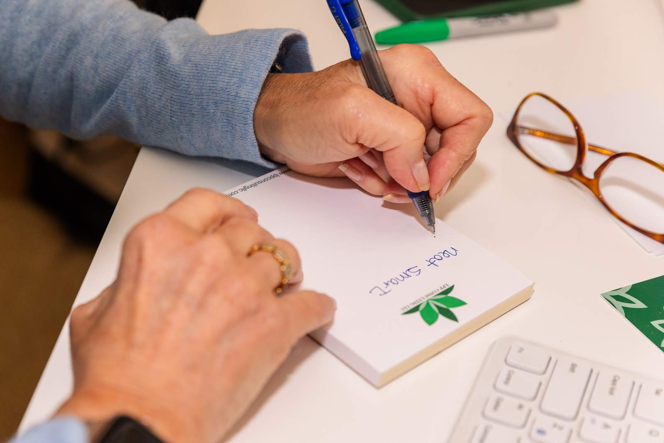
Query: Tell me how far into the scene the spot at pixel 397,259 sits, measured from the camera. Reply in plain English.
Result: The camera sees the spot at pixel 397,259 at a depth of 37.4cm.
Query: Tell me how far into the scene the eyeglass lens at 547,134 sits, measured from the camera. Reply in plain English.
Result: The camera sees the eyeglass lens at 547,134 at a depth of 47.3cm.
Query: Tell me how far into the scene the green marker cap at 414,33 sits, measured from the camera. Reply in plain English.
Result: The camera sees the green marker cap at 414,33 at a depth of 54.0cm.
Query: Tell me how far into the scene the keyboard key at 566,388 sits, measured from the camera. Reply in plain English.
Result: The camera sees the keyboard key at 566,388 at a depth of 32.9cm.
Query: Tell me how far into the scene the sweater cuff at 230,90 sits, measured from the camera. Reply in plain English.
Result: The camera sees the sweater cuff at 230,90 at a depth of 42.1cm.
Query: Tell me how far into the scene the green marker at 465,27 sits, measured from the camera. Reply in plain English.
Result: The camera sees the green marker at 465,27 at a depth of 54.7cm.
